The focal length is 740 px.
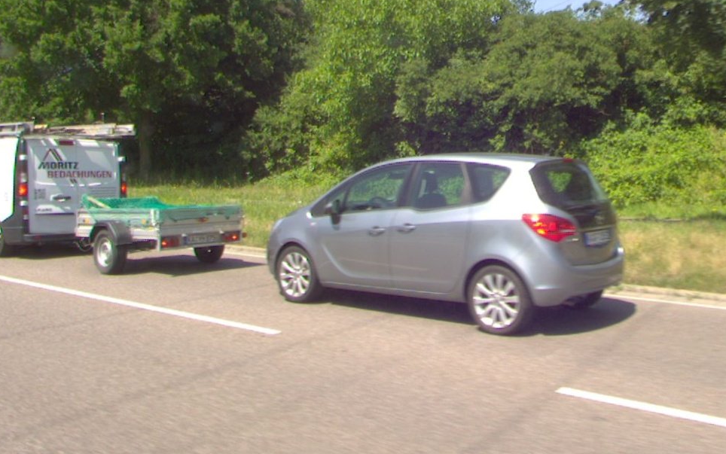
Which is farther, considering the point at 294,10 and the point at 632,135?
the point at 294,10

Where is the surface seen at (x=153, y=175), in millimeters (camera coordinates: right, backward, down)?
(-9140, -34283, -2267)

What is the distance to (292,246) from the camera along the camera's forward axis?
8.49m

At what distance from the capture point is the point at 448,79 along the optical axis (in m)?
21.0

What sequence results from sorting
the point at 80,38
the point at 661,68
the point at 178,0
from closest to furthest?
the point at 661,68 < the point at 178,0 < the point at 80,38

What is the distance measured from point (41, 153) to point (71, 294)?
4.44 m

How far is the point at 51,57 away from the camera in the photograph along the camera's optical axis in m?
30.4

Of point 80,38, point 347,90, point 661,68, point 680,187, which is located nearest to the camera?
point 680,187

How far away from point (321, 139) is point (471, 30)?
8811 mm

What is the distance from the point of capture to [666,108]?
1994 cm

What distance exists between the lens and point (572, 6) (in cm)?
2480

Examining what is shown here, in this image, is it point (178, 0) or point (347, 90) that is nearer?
point (347, 90)

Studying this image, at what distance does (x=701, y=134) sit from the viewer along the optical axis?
1876cm

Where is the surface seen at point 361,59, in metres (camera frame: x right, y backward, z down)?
(0.00, -22.56, -4.92)

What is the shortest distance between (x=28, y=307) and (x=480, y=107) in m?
15.1

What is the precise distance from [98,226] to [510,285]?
21.9 feet

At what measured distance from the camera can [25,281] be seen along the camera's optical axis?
10159 millimetres

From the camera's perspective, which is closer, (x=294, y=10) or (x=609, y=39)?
(x=609, y=39)

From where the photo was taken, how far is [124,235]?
10.7 metres

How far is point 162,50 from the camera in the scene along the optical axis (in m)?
28.6

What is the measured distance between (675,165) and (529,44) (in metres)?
6.62

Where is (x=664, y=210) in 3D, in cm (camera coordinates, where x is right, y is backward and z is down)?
(655, -1538, -32)

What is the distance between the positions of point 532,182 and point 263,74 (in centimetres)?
2566
